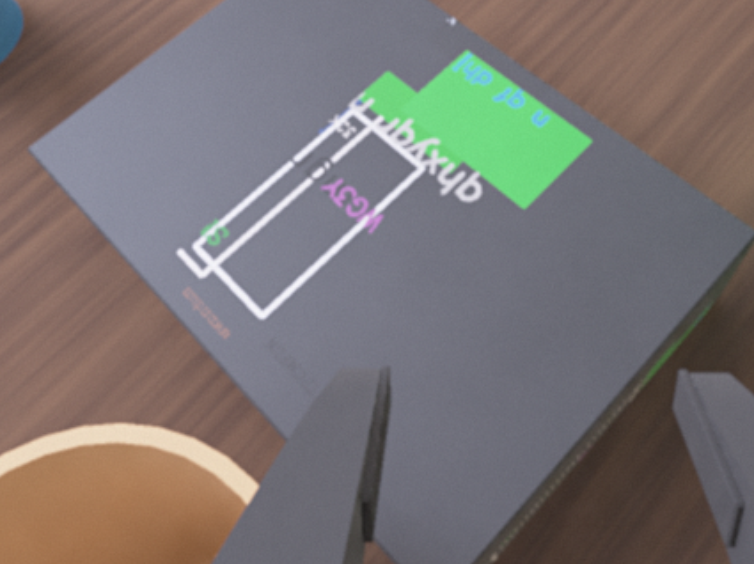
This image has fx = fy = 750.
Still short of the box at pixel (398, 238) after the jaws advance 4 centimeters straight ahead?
yes
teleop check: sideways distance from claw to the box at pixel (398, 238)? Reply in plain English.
Taken left-right from the claw, the box at pixel (398, 238) is located 2.5 centimeters left.
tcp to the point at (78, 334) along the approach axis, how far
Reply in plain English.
The axial distance from the jaws to the point at (78, 334) is 11.5 centimeters.
